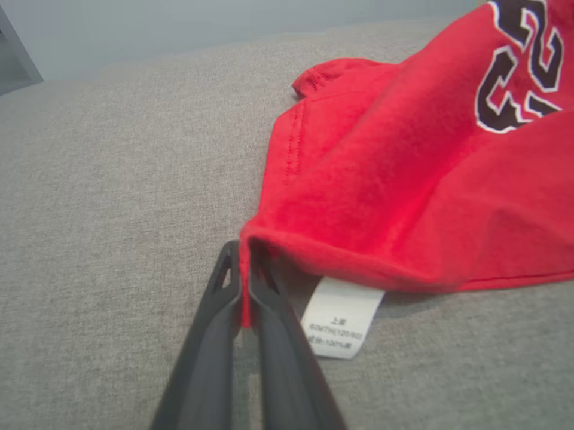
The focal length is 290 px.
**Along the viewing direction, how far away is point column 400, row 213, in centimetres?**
13.7 cm.

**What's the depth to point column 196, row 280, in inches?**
Roughly 5.2 in.

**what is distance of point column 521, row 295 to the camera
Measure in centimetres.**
It's about 13.0 cm away.

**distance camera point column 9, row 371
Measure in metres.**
Point column 9, row 371 sits about 0.106 m away.

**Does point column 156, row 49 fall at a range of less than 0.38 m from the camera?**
No.

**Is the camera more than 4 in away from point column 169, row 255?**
Yes.

